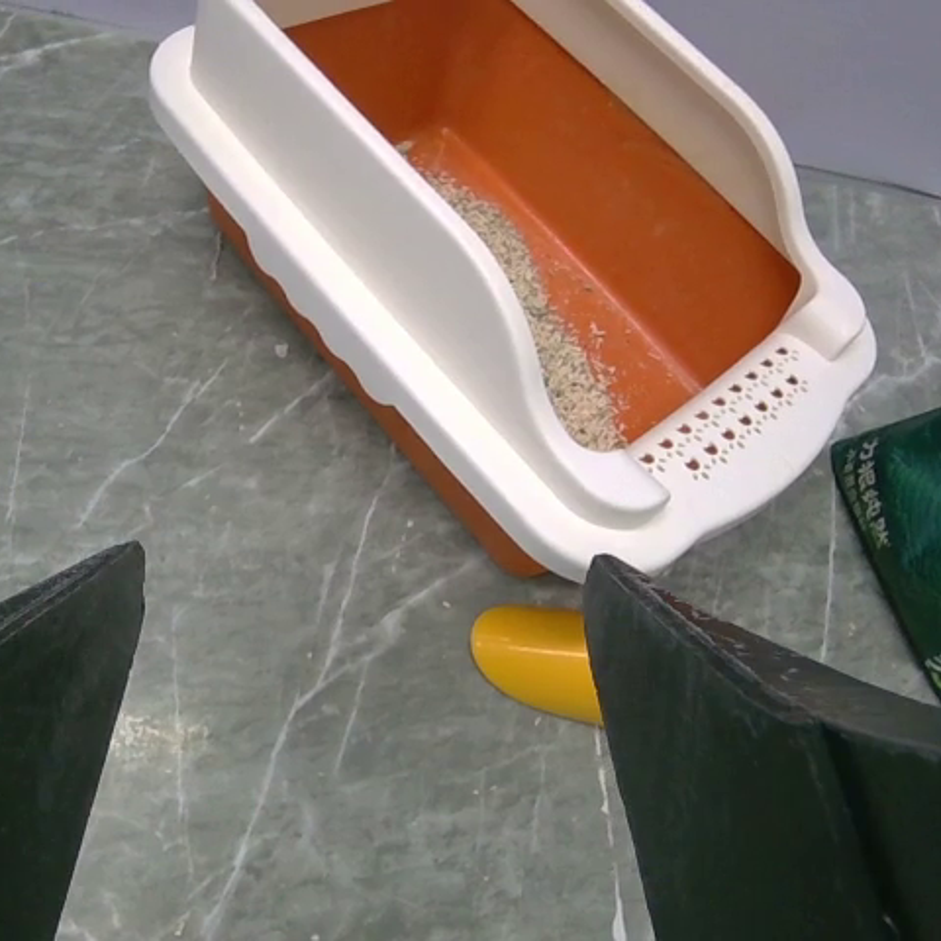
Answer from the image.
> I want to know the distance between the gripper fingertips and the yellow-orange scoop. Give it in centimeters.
27.2
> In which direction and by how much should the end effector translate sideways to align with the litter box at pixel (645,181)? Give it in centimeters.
16.6 right
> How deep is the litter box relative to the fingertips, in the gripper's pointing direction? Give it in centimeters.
38.6
